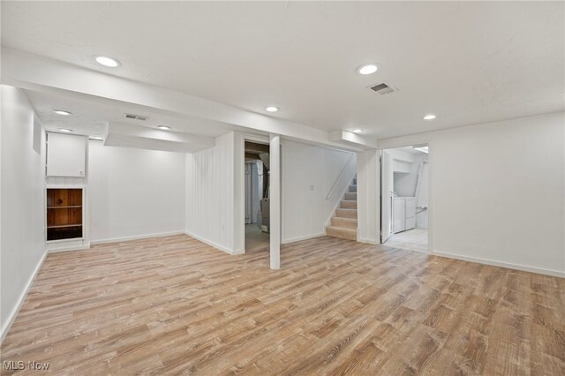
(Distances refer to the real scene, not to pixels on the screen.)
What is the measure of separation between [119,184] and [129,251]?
1.91m

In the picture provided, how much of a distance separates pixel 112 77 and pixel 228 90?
1.12 metres

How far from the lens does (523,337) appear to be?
198 cm

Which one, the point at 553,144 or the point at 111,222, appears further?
the point at 111,222

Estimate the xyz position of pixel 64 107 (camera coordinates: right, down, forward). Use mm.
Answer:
(-3043, -1130, 3199)

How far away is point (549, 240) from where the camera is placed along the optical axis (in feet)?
11.4

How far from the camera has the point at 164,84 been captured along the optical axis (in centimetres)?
247

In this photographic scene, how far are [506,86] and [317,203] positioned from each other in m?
4.24

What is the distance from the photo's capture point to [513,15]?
1.49 m

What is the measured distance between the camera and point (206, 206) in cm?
539

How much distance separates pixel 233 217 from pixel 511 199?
15.6 ft

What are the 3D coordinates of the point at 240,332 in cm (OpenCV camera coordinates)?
(-38, 129, 205)

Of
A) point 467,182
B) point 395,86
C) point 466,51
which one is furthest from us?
point 467,182

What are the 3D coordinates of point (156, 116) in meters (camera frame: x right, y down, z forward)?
(-1.93, -1.10, 3.50)

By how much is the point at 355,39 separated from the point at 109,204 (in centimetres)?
625

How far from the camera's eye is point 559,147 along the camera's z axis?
3432 mm

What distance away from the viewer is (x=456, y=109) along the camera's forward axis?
3320mm

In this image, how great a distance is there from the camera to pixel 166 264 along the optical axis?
3922mm

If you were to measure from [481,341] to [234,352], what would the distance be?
2.07 metres

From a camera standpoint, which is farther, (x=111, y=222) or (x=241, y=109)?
(x=111, y=222)

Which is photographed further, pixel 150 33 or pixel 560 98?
pixel 560 98

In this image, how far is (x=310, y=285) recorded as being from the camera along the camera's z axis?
305cm

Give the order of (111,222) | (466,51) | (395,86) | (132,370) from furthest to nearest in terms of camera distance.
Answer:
(111,222) > (395,86) > (466,51) > (132,370)
